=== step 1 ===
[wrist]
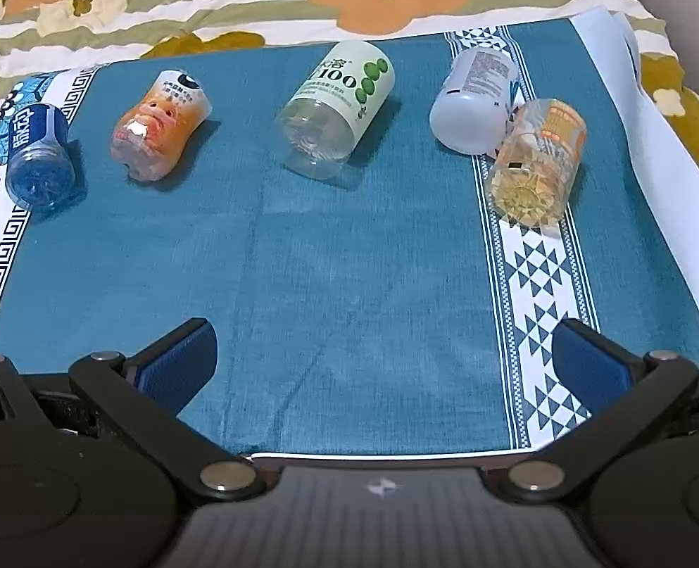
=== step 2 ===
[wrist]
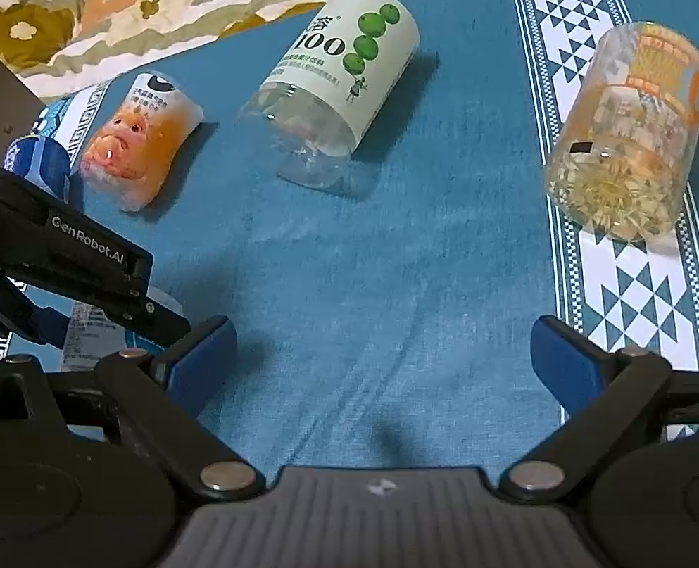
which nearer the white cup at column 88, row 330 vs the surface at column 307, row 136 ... white cup at column 88, row 330
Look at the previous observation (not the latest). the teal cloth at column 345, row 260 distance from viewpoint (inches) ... 14.9
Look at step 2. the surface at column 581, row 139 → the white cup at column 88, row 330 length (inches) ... 9.4
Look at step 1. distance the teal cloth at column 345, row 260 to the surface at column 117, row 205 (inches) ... 8.2
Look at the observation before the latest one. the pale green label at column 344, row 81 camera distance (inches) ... 15.0
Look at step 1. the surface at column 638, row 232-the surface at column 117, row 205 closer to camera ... surface at column 638, row 232
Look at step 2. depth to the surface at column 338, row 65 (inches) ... 10.0
